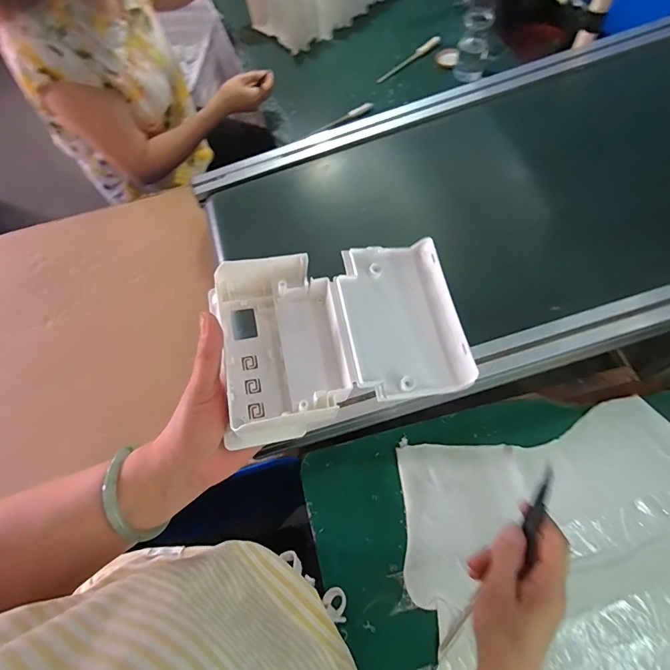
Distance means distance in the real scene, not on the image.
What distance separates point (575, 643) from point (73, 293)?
930 mm

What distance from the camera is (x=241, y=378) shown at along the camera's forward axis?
0.343m

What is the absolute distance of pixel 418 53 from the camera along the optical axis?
3.194ft

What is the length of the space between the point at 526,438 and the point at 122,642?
1.804 ft

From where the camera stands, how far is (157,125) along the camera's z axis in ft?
2.830

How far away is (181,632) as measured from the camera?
24.4cm

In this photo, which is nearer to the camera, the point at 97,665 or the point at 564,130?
the point at 97,665

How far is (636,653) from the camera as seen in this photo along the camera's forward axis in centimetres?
50.2

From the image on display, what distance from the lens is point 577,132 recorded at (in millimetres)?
648

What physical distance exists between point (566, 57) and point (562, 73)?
1.78 inches

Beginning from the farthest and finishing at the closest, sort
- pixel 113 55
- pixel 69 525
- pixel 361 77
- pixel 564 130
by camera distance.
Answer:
pixel 361 77 → pixel 113 55 → pixel 564 130 → pixel 69 525

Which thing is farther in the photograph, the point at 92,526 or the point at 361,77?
the point at 361,77

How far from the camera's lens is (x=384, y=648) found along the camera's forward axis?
521 mm

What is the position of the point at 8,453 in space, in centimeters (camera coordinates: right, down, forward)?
(-52.2, 18.9, 65.4)

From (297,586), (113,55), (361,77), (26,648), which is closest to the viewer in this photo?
(26,648)

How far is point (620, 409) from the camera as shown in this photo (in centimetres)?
60.2

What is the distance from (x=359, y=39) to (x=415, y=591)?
118.9cm

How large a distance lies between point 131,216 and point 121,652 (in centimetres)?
75.2

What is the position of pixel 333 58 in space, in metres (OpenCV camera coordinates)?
(-0.002, -0.670, 0.991)

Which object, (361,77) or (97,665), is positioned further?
(361,77)

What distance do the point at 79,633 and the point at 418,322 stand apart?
0.969ft

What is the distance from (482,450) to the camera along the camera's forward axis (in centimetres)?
60.3

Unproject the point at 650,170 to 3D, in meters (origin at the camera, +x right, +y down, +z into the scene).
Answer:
(0.479, -0.249, 0.620)
